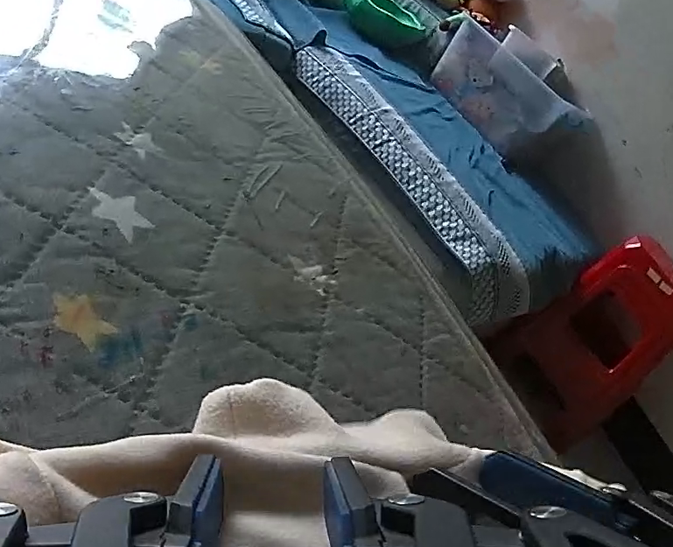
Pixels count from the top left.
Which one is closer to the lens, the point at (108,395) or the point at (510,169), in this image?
the point at (108,395)
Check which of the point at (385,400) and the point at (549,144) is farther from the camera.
the point at (549,144)
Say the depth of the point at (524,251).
1401 millimeters
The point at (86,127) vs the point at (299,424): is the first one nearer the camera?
no
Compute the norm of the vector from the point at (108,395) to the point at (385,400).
116 millimeters
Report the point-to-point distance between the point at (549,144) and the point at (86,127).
1769 millimeters
